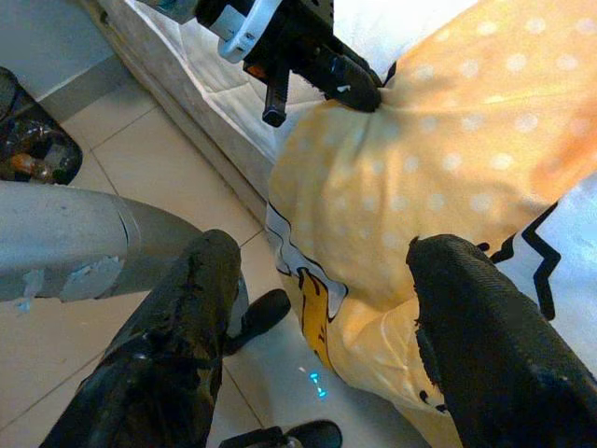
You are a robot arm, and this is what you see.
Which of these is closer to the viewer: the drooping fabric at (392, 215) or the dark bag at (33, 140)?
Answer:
drooping fabric
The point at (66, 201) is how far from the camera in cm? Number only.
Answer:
28.7
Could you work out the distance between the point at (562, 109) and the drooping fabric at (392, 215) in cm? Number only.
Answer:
11.5
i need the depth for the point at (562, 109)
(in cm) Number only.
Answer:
21.7
